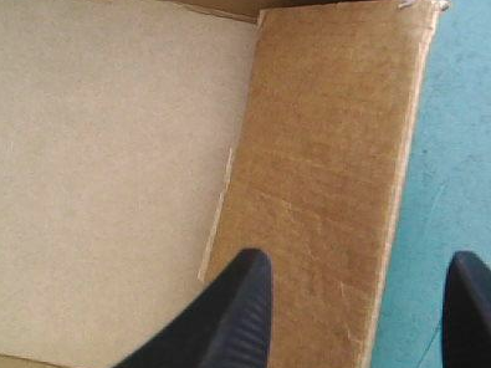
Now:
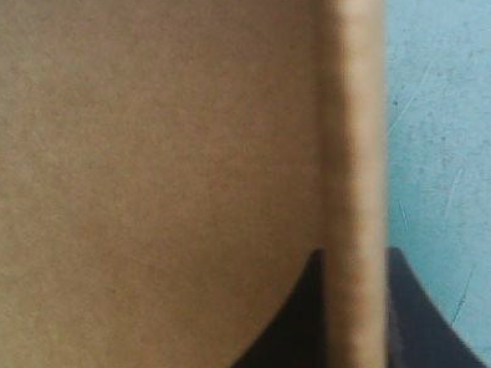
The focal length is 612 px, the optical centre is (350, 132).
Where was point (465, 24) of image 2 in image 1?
[455, 23]
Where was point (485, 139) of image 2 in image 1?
[471, 154]
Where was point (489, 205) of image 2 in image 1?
[471, 226]
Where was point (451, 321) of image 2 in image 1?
[426, 348]
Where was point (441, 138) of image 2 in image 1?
[423, 151]
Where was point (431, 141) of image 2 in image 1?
[412, 153]
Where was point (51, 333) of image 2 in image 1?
out of view
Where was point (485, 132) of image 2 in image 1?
[471, 146]
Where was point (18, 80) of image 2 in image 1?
out of view
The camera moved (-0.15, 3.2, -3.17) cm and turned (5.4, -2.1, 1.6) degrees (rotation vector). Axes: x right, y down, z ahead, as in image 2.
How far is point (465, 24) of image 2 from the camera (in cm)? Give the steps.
Same point in image 1: (455, 23)
Lens distortion: small
Corrected for the turn = (455, 23) rotated by (-5.4, 2.1, -1.6) degrees = (475, 78)
Shift in y = 78 − 24 = 54 px
Pixels from centre = 78 − 132 = -54 px
Depth = (focal length × move down − pixels from centre × move ahead) / shift = (612 × 3.2 − (-54) × (-3.17)) / 54 = (1958.4 − 171.18) / 54 = 1787.22 / 54 = 33.1 cm
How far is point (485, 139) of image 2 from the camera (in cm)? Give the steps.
Same point in image 1: (471, 154)
Lens distortion: small
Corrected for the turn = (471, 154) rotated by (-5.4, 2.1, -1.6) degrees = (497, 209)
Shift in y = 209 − 139 = 70 px
Pixels from centre = 209 − 132 = 77 px
Depth = (focal length × move down − pixels from centre × move ahead) / shift = (612 × 3.2 − 77 × (-3.17)) / 70 = (1958.4 − (-244.09)) / 70 = 2202.49 / 70 = 31.5 cm
